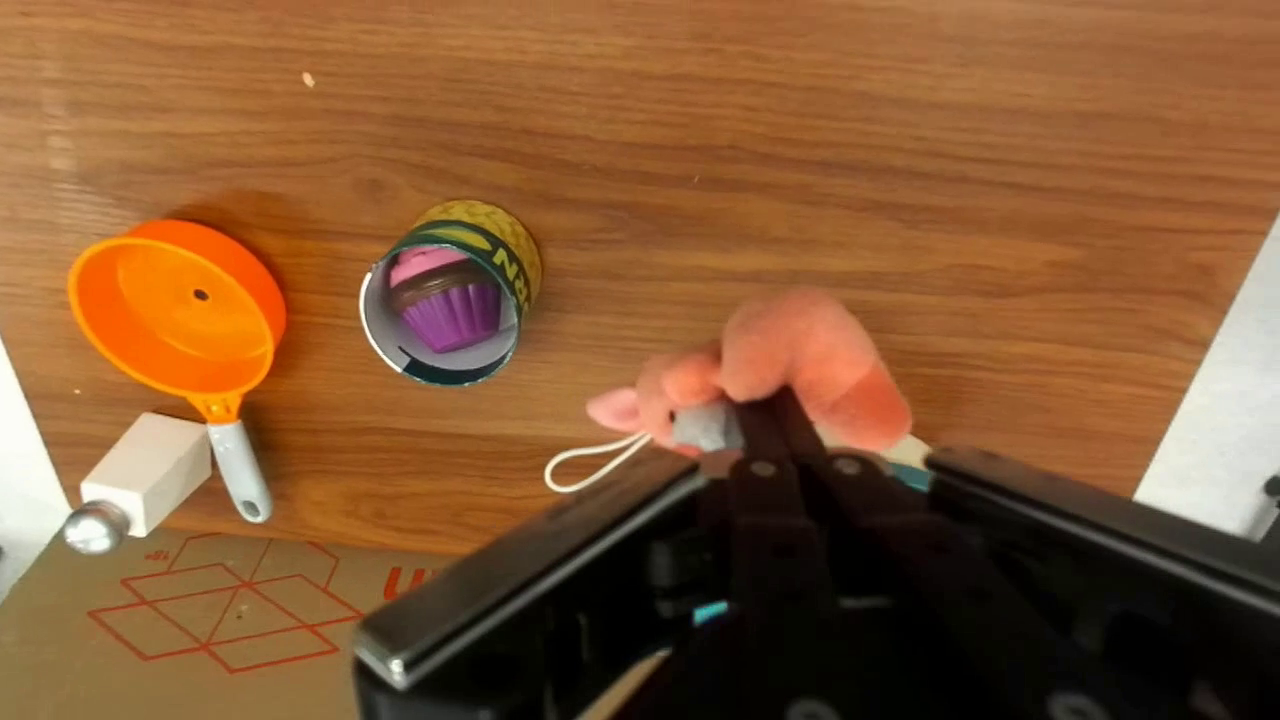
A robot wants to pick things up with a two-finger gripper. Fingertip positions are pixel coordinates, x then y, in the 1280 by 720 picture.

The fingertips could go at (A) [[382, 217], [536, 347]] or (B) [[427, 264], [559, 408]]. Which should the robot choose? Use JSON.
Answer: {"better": "A", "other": "finger_hits_object"}

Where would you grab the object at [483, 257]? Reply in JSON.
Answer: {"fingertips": [[375, 226], [544, 340]]}

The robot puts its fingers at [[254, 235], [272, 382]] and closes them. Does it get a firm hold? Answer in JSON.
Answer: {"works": false, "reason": "finger_hits_object"}

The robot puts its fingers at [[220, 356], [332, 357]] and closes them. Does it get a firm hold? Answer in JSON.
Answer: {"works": false, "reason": "finger_hits_object"}

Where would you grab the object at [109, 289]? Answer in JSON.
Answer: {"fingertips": [[176, 324], [315, 275]]}

